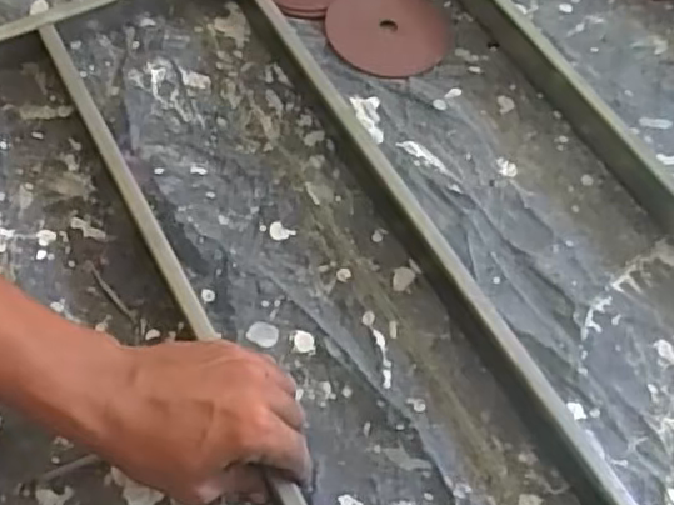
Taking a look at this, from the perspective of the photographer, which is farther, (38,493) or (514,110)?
(514,110)

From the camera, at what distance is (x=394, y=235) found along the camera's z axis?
1.959ft

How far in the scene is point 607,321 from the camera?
0.573 m

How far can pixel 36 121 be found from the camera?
623mm

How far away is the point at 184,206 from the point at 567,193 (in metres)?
0.286

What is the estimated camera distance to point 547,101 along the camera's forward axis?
2.197 feet

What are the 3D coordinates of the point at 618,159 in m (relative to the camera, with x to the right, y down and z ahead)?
(0.215, -0.072, 0.637)

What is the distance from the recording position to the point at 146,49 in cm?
66.1

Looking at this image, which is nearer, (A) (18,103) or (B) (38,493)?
(B) (38,493)

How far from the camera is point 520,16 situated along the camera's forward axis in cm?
69.6

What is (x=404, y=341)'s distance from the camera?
0.555 metres

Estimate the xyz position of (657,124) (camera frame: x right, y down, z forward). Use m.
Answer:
(0.255, -0.104, 0.666)

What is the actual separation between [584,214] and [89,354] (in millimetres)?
376

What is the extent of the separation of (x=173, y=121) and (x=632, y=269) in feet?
1.172

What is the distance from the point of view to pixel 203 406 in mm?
426

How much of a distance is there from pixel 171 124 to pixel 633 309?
1.191 ft

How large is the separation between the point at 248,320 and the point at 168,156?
0.149 metres

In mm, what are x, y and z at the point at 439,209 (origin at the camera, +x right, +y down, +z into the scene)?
(74, -32, 604)

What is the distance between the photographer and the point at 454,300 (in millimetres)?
564

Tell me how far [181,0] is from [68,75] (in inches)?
5.00
